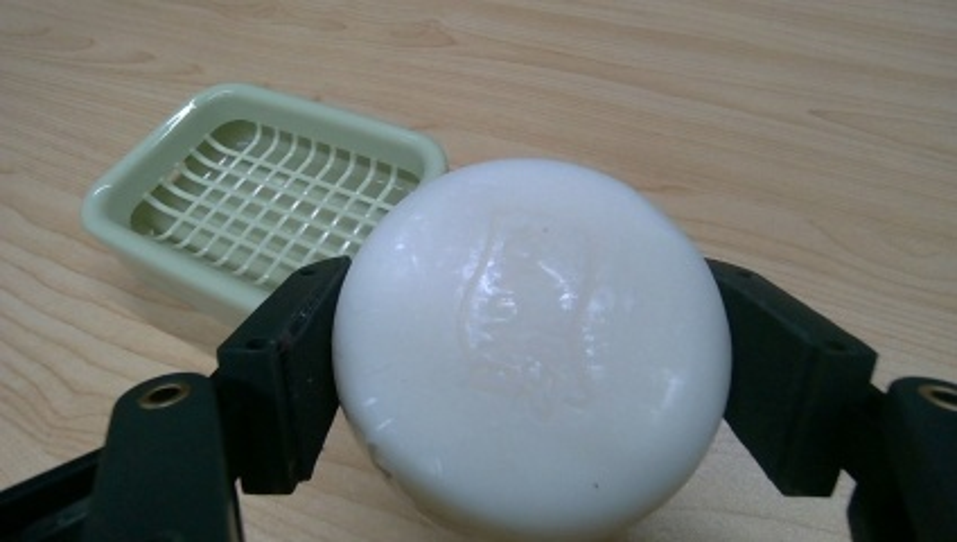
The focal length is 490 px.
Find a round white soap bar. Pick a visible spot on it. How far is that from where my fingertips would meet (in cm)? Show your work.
Where the fingertips would meet: at (516, 299), depth ≈ 11.2 cm
Round white soap bar: at (533, 344), depth ≈ 7.0 cm
Ahead = object depth - fingertip depth = 7.0 - 11.2 = -4.2 cm
Right of the fingertips ≈ -0.1 cm
Down from the fingertips ≈ 0.4 cm
Straight-line distance = sqrt(ahead^2 + right^2 + down^2) = sqrt((-4.2)^2 + (-0.1)^2 + 0.4^2) = 4.2 cm
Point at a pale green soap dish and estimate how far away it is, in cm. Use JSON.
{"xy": [253, 190], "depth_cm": 19.3}
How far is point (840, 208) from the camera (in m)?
0.186
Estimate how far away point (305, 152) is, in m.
0.202
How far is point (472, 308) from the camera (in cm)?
7.2
